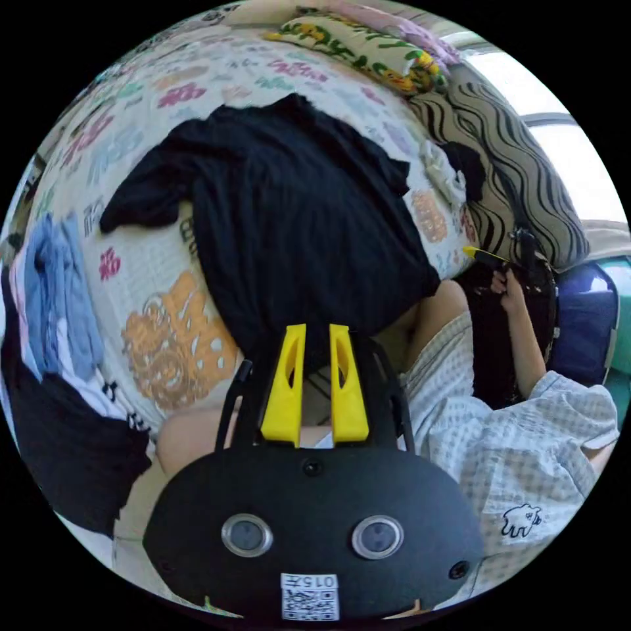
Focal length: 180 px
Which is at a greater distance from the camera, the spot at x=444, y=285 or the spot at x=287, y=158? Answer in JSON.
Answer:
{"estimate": "spot at x=444, y=285"}
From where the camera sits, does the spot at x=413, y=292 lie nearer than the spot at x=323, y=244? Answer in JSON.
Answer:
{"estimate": false}
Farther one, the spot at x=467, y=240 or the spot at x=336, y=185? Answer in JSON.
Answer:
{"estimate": "spot at x=467, y=240"}
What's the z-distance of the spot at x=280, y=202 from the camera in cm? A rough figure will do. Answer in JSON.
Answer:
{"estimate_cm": 28}
